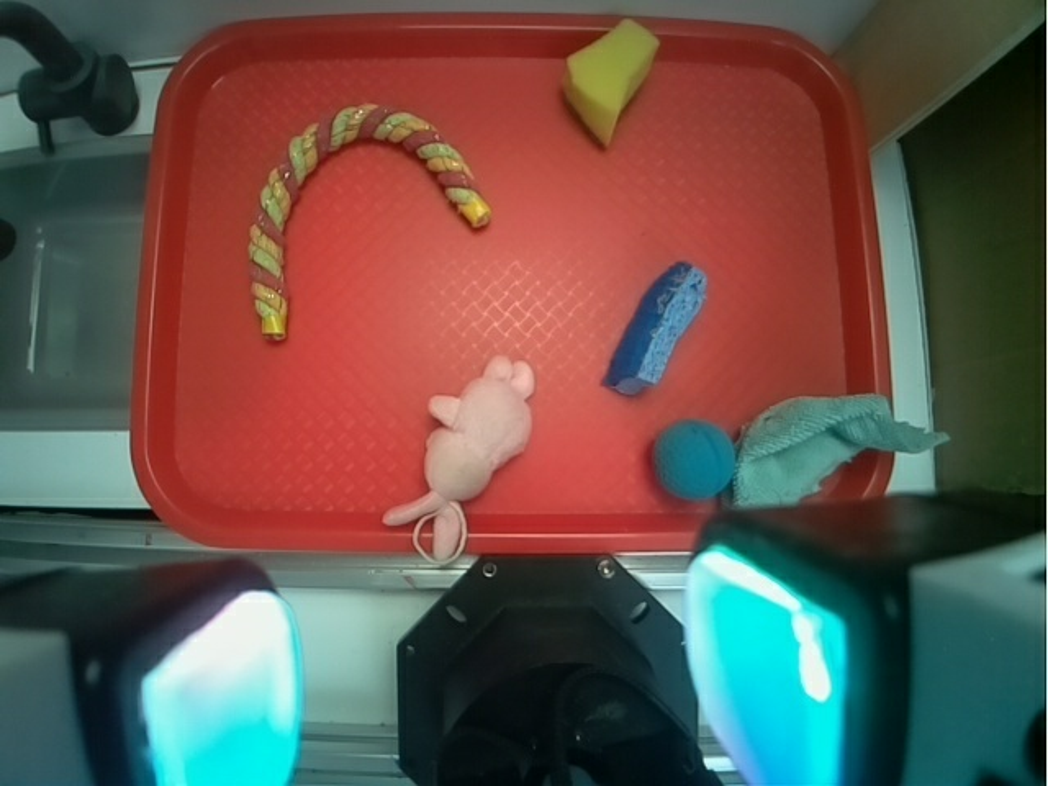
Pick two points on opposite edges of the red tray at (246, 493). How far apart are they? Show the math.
Real span ≈ 40.9 cm
Edges: (141, 284), (880, 284)
Span in the image = 880 − 141 = 739 px
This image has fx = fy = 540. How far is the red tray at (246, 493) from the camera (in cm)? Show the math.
Depth = focal length × real span ÷ span in the image = 540 × 40.9 ÷ 739 = 29.9 cm
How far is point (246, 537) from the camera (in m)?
0.270
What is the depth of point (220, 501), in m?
0.283
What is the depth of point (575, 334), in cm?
29.8
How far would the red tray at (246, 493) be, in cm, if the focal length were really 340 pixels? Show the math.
Depth = focal length × real span ÷ span in the image = 340 × 40.9 ÷ 739 = 18.8 cm
